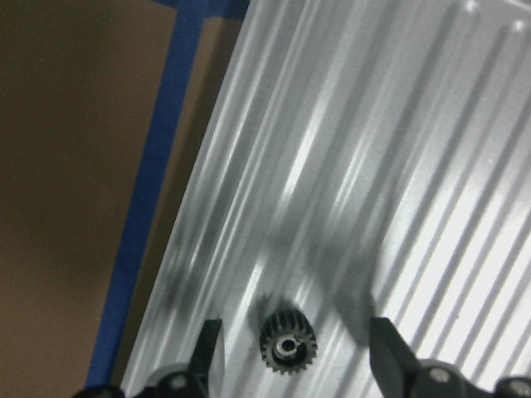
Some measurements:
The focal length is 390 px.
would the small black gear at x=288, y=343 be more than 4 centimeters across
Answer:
No.
